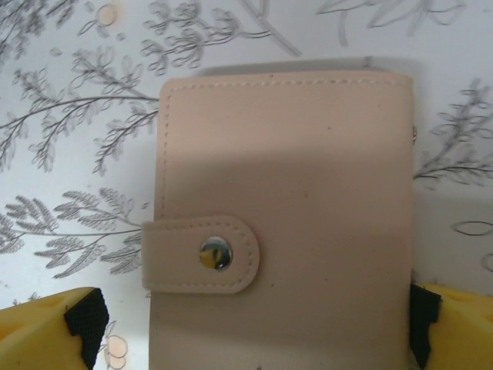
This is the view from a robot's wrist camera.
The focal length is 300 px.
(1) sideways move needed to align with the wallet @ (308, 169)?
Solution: right by 0.016 m
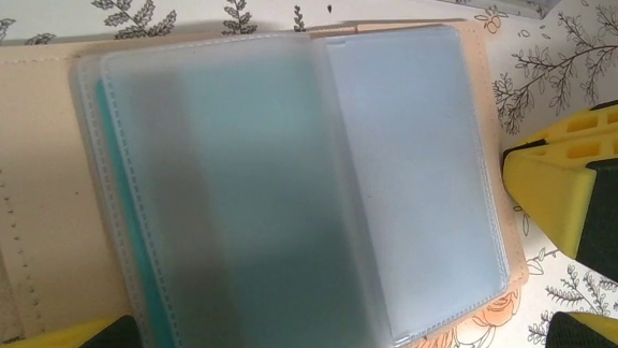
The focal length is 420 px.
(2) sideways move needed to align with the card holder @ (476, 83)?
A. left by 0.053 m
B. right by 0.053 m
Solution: B. right by 0.053 m
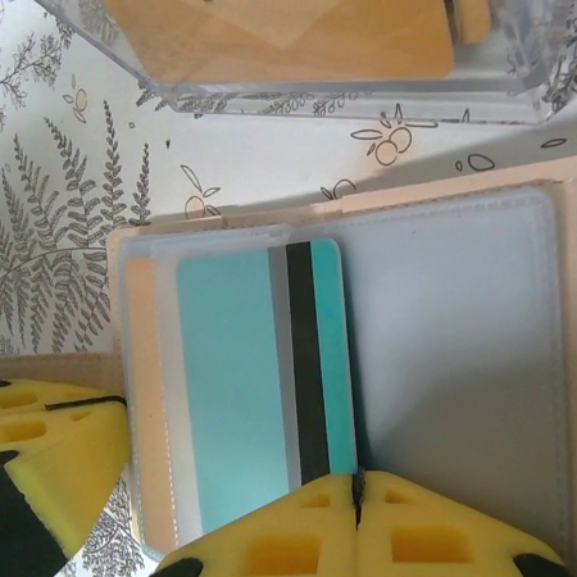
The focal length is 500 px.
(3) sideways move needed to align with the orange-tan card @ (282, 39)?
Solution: left by 0.014 m
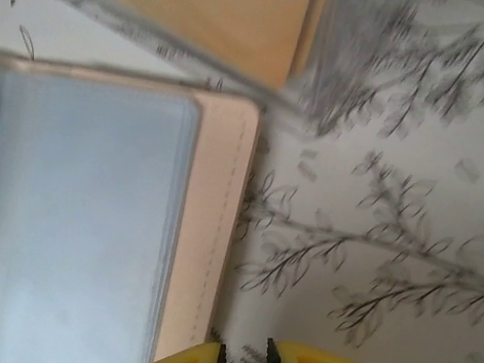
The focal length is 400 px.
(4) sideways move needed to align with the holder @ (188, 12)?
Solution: left by 0.014 m
